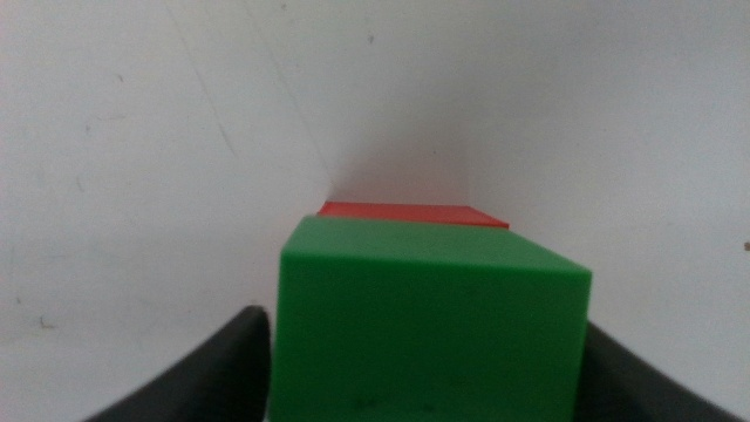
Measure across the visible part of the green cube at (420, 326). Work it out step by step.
True size ≈ 5.3 cm
Endpoints: (276, 318), (584, 336)
Apparent size = sqrt((584 - 276)^2 + (336 - 318)^2) = 309 px
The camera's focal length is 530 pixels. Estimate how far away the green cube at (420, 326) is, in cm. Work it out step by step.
Depth = focal length * true size / apparent size = 530 * 5.3 / 309 = 9.1 cm
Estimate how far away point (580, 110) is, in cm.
17.8
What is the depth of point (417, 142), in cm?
17.7
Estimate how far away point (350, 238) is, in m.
0.106
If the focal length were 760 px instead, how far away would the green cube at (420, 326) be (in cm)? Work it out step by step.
Depth = focal length * true size / apparent size = 760 * 5.3 / 309 = 13.0 cm
